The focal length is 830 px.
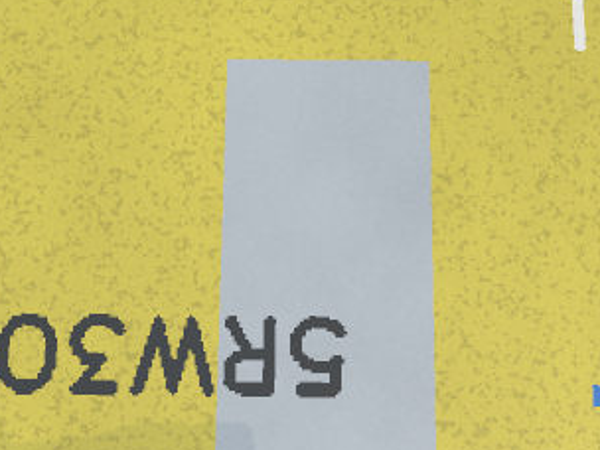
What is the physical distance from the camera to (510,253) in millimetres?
157

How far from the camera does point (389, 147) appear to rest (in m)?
0.16

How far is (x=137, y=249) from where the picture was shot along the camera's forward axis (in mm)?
159

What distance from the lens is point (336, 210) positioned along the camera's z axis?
0.16 m

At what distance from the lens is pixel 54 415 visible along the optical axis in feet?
0.50

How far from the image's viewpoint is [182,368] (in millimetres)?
153

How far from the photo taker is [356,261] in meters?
0.16

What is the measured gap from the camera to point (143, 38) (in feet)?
0.55

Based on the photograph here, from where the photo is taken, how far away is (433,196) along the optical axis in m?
0.16
